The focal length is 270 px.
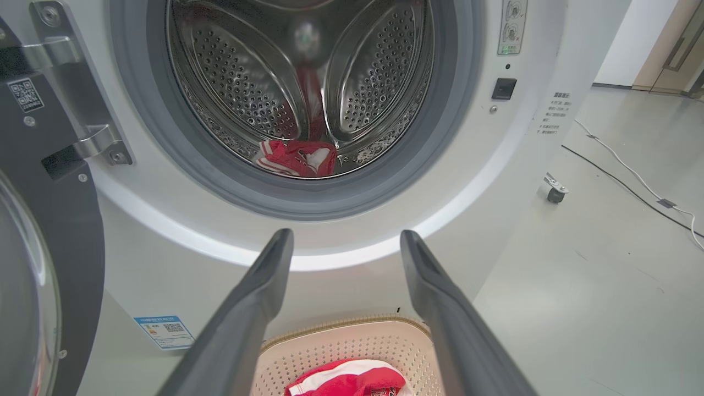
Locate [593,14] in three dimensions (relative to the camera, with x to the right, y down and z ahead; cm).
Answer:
(20.6, -15.4, 21.2)

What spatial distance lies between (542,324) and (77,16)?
2.640 feet

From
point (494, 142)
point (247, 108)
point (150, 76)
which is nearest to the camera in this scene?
point (150, 76)

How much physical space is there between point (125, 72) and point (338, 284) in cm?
33.5

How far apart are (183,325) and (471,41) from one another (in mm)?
521

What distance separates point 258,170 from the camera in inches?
13.02

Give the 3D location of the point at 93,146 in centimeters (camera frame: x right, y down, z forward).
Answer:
(-21.5, -4.0, 21.3)

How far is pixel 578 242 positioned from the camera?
2.452 feet

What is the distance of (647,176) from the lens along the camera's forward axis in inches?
42.28

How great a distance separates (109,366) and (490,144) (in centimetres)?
67.7

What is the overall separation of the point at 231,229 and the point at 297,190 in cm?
9.1

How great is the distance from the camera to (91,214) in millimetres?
215

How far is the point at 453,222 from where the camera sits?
13.44 inches

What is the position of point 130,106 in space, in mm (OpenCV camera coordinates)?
(-191, -76, 223)

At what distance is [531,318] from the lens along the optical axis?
551 millimetres

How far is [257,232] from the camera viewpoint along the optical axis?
0.332 meters

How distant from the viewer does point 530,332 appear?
525mm

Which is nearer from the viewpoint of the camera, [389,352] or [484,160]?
[484,160]

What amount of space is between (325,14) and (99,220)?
451 millimetres

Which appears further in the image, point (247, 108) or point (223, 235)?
point (247, 108)

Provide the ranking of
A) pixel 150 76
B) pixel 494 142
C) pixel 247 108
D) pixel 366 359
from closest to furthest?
pixel 150 76 < pixel 494 142 < pixel 366 359 < pixel 247 108

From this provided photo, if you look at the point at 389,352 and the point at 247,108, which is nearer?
the point at 389,352

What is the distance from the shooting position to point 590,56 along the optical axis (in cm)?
23.4
